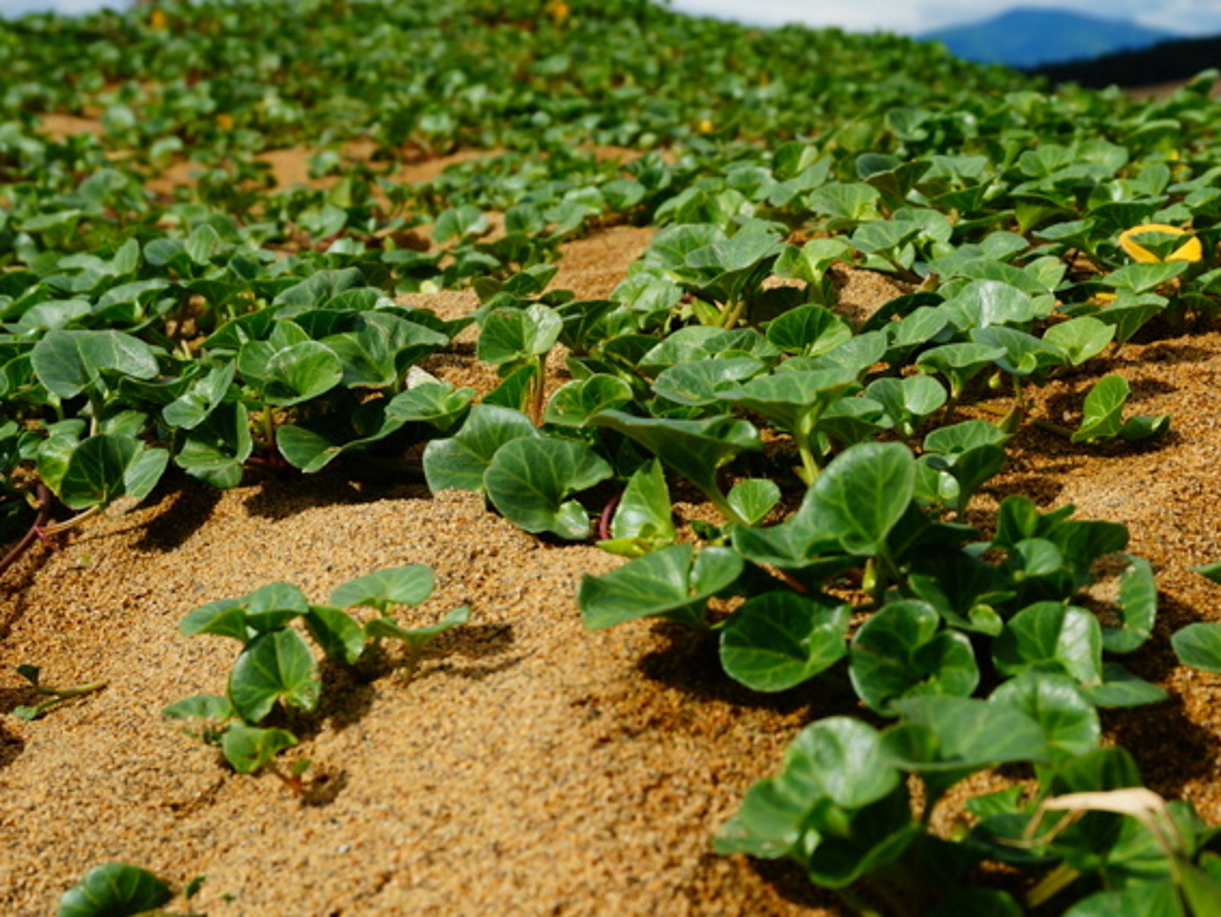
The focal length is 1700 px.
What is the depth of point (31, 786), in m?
0.53
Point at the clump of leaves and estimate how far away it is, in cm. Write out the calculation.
Position in the image: (292, 659)
Edge pixels: (190, 730), (428, 566)
Size in pixels = sqrt((428 - 190)^2 + (730 - 566)^2) = 289 px
Real size: about 8.8 cm
Distance from the camera = focal length * real size / size in pixels = 1700 * 8.8 / 289 = 51.8 cm
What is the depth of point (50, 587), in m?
0.65
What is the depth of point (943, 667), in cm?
48.3
